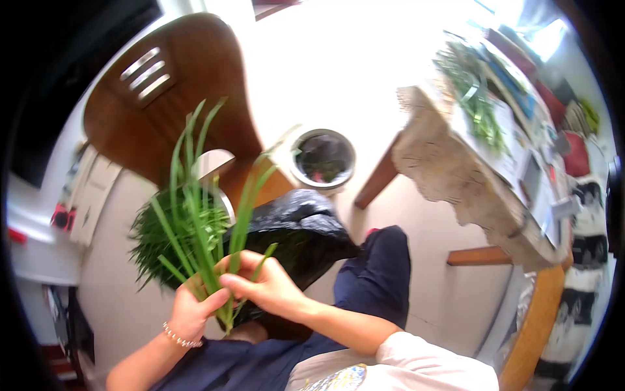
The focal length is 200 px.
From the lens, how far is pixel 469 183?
0.994 feet

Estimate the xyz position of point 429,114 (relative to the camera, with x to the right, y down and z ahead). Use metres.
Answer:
(0.215, -0.176, 0.308)

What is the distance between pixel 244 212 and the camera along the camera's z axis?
246 millimetres

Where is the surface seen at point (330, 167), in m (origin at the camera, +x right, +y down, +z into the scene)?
(0.066, -0.187, 0.919)

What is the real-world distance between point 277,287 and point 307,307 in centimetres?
4.7

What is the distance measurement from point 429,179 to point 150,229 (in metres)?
0.744

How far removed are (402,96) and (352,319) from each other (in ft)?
1.385

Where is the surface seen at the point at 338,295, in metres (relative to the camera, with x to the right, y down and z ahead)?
(0.065, 0.252, 0.539)

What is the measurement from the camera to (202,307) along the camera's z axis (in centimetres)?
20.7

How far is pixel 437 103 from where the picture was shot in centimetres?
28.9

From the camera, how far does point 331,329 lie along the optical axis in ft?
0.812

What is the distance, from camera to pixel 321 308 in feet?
0.791

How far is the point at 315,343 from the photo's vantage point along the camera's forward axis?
35.7 cm

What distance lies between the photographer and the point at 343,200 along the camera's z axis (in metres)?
1.003

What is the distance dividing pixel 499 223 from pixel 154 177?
0.855 meters

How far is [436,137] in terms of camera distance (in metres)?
0.321
